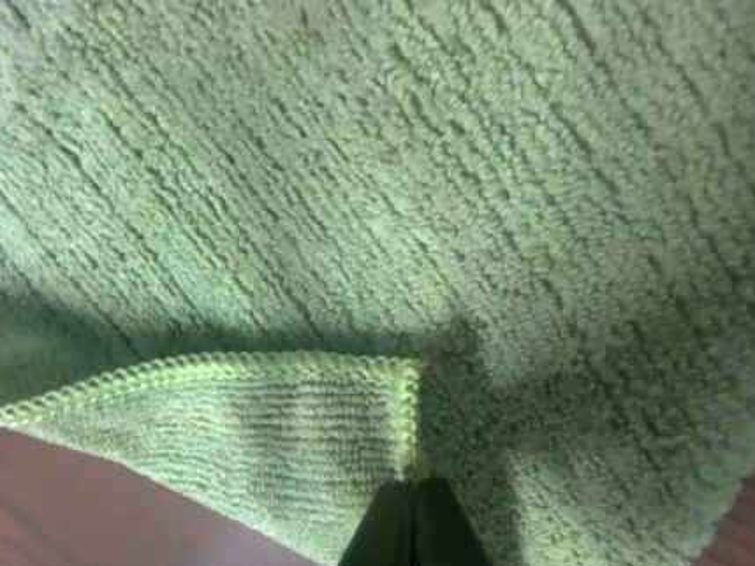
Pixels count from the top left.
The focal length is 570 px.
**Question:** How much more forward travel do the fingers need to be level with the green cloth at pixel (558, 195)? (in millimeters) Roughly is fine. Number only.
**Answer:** 9

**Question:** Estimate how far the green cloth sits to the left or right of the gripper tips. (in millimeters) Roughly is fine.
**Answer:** right 22

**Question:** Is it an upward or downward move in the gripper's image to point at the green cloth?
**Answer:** up

